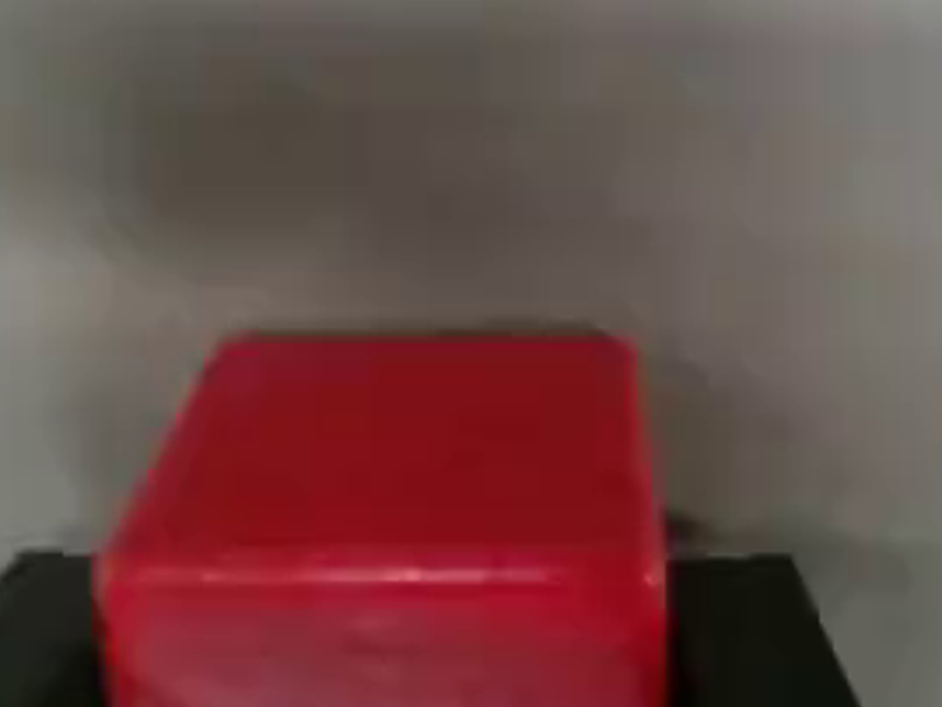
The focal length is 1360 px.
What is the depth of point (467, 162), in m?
0.152
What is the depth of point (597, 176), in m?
0.152
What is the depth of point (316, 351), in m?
0.151
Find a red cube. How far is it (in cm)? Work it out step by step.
Pixel: (379, 582)
Edges: (106, 661), (663, 661)
Size in pixels = 663 - 106 = 557 px
Actual size ≈ 4.6 cm
Distance from the camera = focal length * actual size / size in pixels = 1360 * 4.6 / 557 = 11.2 cm
